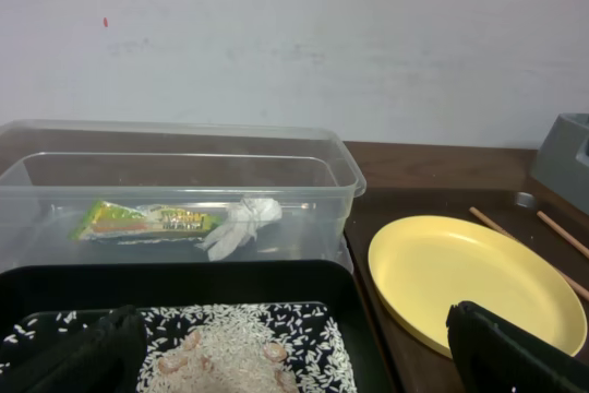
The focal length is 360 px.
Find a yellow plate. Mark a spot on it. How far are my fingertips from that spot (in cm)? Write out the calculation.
Where the fingertips would meet: pixel (291, 322), depth: about 9.5 cm
Yellow plate: pixel (446, 262), depth: about 35.9 cm
Ahead = object depth - fingertip depth = 35.9 - 9.5 = 26.4 cm
Right of the fingertips: about 15.5 cm
Down from the fingertips: about 3.3 cm
Straight-line distance = sqrt(ahead^2 + right^2 + down^2) = sqrt(26.4^2 + 15.5^2 + 3.3^2) = 30.8 cm
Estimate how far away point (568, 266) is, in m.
0.374
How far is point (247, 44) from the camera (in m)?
0.523
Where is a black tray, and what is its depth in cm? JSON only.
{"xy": [34, 289], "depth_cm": 26.1}
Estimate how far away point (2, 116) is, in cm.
54.0
